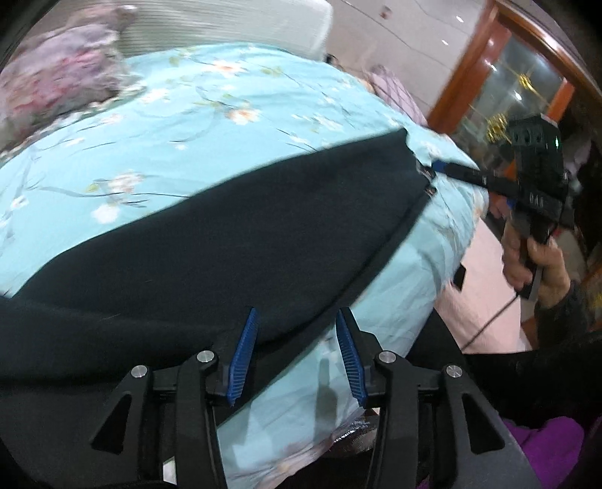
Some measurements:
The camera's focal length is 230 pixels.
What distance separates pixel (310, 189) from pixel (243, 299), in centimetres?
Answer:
12.2
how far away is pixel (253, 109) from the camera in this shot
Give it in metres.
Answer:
0.304
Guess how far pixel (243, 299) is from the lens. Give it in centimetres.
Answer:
14.9
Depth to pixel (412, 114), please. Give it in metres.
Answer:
1.160
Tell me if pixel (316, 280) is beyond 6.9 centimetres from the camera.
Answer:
yes
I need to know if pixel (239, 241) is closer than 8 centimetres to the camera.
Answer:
no
